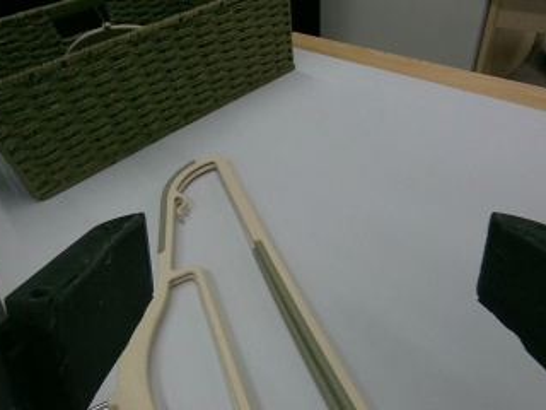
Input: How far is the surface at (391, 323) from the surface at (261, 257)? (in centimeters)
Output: 10.5 centimeters
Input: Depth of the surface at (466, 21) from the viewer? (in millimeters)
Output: 1305 millimeters
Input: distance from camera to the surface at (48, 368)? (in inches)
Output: 2.4 inches
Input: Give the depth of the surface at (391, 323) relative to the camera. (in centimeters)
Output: 23.7 centimeters
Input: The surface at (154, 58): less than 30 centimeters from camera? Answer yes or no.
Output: no
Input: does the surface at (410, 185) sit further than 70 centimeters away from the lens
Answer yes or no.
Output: no
